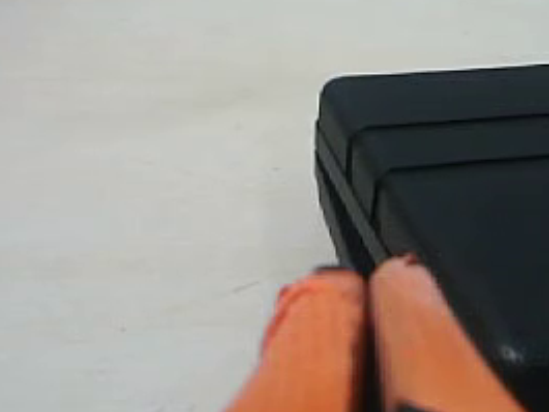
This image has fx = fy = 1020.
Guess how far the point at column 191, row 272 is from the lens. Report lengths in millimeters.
About 404 millimeters.

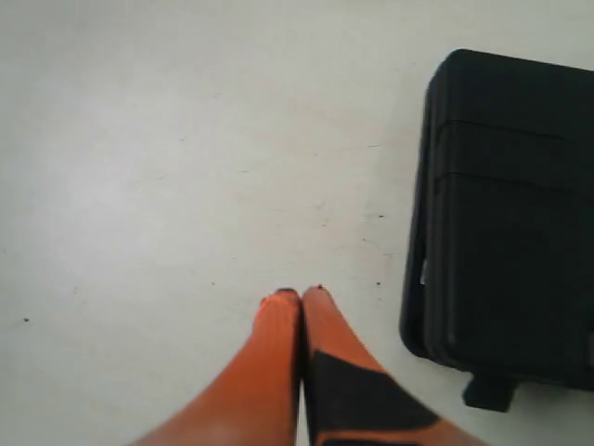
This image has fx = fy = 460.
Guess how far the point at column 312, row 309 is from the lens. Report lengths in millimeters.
About 101 millimeters.

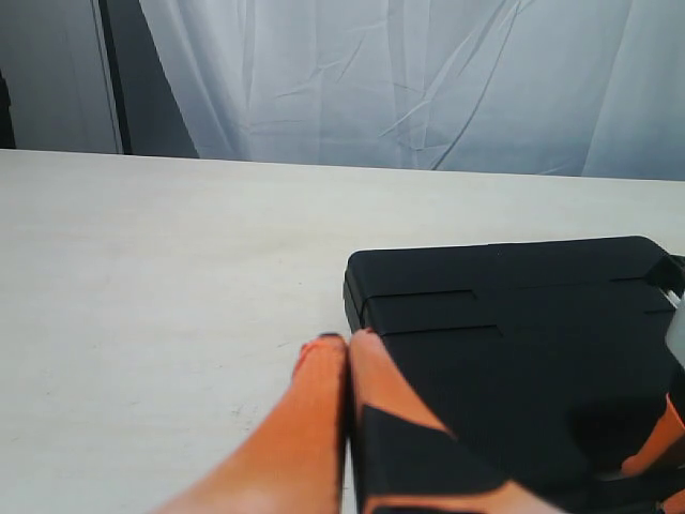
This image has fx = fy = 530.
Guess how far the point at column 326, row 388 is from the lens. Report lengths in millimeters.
About 90 millimeters.

